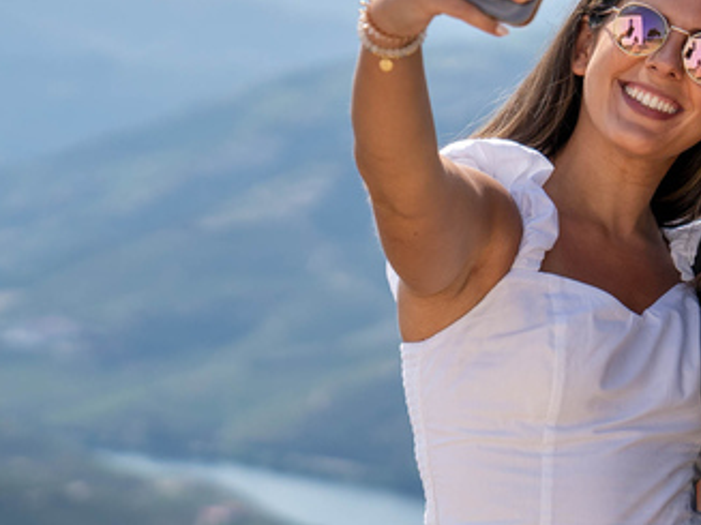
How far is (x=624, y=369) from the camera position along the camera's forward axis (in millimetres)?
3419

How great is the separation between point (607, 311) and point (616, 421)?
25 cm

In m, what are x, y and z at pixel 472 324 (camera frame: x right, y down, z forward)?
(0.27, 0.14, 3.35)

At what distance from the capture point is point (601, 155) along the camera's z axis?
3.76 meters

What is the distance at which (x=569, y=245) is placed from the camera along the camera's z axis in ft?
11.6

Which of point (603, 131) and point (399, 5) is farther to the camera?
point (603, 131)

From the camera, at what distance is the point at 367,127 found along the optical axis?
2.85 meters

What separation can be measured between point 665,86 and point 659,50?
0.31ft

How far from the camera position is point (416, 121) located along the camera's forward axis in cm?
284

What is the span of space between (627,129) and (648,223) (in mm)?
397

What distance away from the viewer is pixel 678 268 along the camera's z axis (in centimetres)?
380

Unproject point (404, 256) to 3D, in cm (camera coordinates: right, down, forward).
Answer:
(11, -1, 310)

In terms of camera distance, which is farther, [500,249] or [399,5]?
[500,249]

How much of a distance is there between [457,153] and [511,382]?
1.95 feet

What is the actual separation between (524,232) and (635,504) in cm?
66

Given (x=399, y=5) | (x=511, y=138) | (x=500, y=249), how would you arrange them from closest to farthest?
1. (x=399, y=5)
2. (x=500, y=249)
3. (x=511, y=138)

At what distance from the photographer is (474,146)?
3618 mm

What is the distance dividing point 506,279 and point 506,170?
1.09 feet

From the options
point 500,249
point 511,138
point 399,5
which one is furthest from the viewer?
point 511,138

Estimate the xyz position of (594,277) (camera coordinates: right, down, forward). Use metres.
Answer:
(0.58, 0.04, 3.53)

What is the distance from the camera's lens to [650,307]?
3573 mm

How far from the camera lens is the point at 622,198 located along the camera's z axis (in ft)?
12.4

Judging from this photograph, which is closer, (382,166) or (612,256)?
(382,166)
